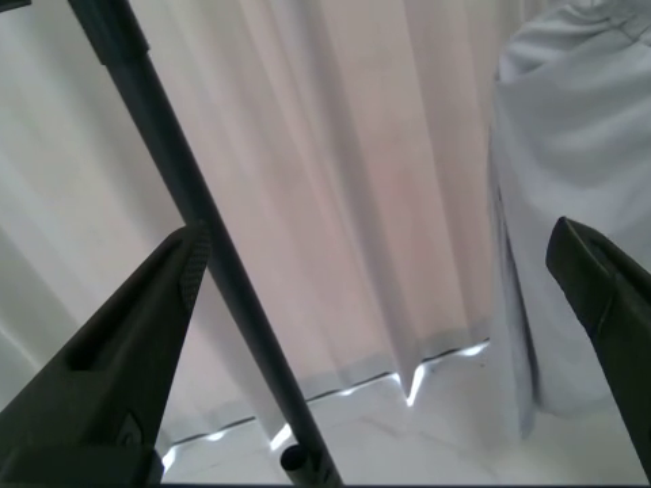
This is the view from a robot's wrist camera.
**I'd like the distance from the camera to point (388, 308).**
I'd estimate 1.165 m.

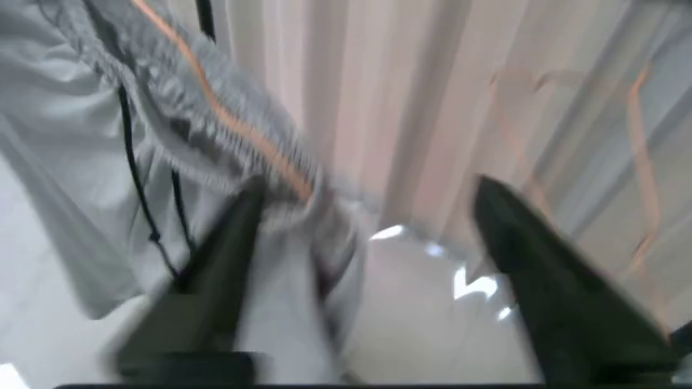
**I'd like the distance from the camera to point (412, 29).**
I'd estimate 1.051 m.

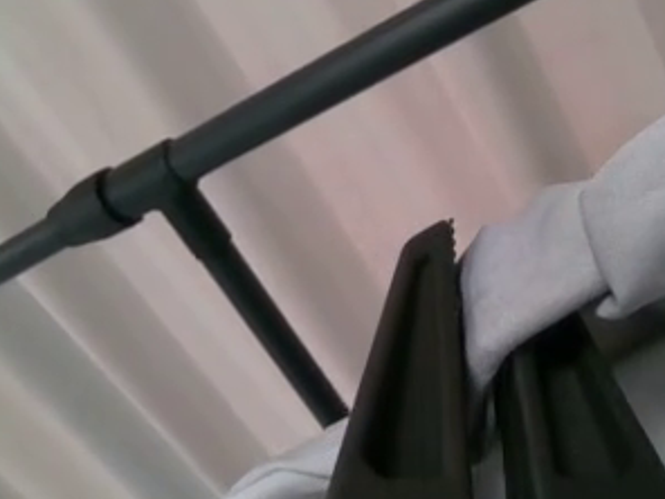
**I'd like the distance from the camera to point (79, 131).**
I'd estimate 1.212 m.

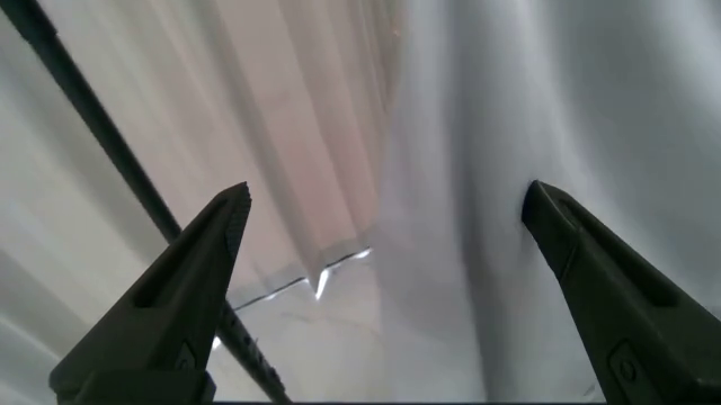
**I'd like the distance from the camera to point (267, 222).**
I'd estimate 1.276 m.

